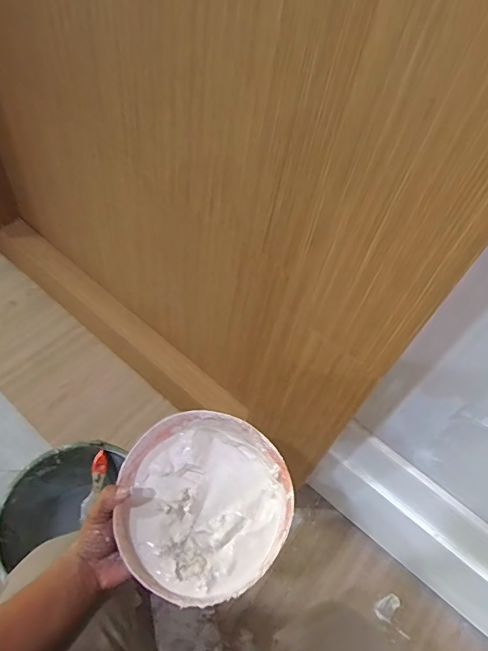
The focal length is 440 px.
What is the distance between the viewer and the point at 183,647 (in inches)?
29.89

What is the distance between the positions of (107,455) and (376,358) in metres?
0.53

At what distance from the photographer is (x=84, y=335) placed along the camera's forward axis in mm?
1105

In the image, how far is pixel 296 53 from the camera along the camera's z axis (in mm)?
400

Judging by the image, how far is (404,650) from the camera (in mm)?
807

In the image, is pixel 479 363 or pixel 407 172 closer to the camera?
pixel 407 172

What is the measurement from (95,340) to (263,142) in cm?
76.9

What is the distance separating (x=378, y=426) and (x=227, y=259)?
0.35m

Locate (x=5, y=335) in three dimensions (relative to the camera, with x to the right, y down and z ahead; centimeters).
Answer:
(-58.1, 2.5, 108.5)

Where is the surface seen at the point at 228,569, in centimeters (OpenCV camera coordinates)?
(-1.9, 28.4, 51.8)

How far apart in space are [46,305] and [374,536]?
37.89 inches

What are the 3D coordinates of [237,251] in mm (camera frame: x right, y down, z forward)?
(-9, -104, 626)

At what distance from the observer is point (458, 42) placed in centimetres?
27.0

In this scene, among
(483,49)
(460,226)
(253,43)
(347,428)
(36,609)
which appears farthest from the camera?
(347,428)

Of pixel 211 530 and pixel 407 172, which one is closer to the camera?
pixel 407 172

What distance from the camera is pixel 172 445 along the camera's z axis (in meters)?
0.59

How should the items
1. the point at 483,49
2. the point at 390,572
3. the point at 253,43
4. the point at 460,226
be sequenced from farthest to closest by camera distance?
the point at 390,572 > the point at 253,43 > the point at 460,226 > the point at 483,49

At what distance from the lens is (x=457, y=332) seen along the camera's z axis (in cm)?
50.0

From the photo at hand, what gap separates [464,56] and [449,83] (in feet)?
0.06

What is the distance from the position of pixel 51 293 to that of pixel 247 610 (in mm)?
947

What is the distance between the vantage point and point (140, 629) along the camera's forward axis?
763 mm

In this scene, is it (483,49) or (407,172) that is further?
(407,172)

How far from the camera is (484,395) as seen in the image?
527 millimetres
